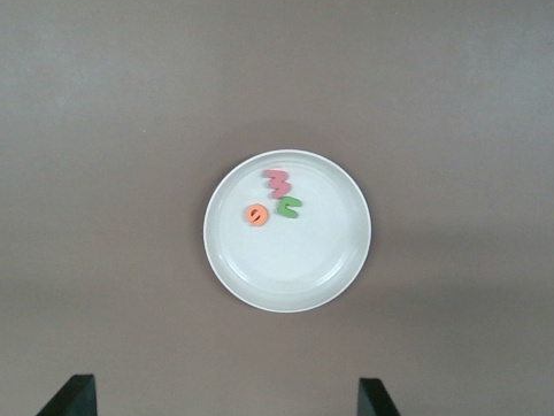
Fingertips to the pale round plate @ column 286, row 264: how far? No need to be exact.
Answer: 0.39 m.
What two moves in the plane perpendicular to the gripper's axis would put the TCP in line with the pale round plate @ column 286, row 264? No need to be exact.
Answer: Right: 0.05 m / down: 0.03 m.
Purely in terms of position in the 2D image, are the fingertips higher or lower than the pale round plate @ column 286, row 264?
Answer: Lower.
